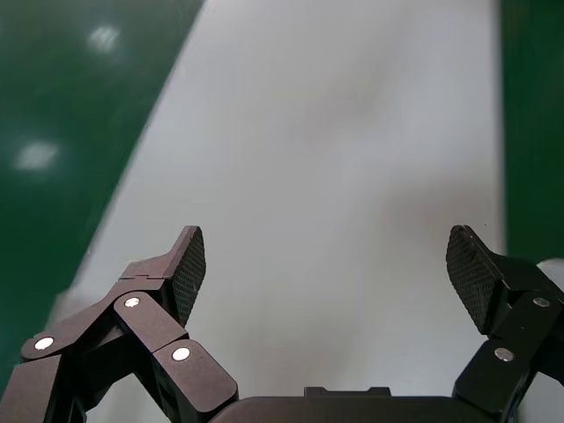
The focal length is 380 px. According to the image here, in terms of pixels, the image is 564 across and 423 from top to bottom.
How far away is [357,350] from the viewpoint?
46.5 cm

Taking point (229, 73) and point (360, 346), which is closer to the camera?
point (360, 346)

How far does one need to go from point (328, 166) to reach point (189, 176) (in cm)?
20.6

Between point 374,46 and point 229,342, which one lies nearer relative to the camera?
point 229,342

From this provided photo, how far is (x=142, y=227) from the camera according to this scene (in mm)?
534

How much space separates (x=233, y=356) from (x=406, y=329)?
0.218 meters

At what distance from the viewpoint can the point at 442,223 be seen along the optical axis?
535 mm

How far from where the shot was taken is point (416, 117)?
61.3 cm

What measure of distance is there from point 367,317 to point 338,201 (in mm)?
165

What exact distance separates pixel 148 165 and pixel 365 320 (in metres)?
0.381

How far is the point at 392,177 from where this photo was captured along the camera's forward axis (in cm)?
56.4

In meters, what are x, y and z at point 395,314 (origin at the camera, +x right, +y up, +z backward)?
(0.145, -0.132, -0.485)

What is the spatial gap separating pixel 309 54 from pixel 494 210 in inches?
15.64

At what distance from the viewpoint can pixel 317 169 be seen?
0.571m

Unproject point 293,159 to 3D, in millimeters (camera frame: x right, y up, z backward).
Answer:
(18, 77, -579)

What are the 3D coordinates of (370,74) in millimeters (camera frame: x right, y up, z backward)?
(152, 234, -651)

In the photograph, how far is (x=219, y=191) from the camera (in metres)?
0.555

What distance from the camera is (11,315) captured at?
486 millimetres

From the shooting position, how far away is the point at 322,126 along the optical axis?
60.6 centimetres

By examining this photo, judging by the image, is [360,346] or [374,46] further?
[374,46]

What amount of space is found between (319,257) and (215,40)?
43.5 cm
